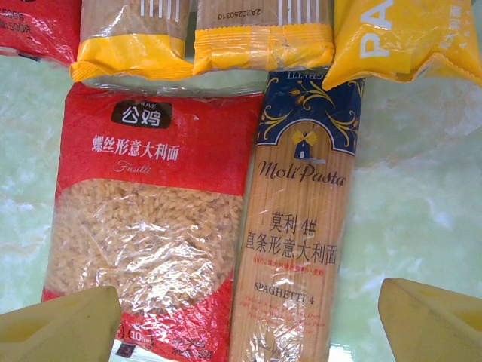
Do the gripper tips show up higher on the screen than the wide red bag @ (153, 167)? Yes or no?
No.
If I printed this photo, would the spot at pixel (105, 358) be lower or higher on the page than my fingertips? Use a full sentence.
In the photo, the spot at pixel (105, 358) appears lower than the fingertips.
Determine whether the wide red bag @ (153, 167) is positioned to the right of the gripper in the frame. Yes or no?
No.
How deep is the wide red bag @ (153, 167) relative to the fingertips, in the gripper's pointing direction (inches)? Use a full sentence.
Along the gripper's pointing direction, the wide red bag @ (153, 167) lies ahead of the fingertips by 5.9 inches.
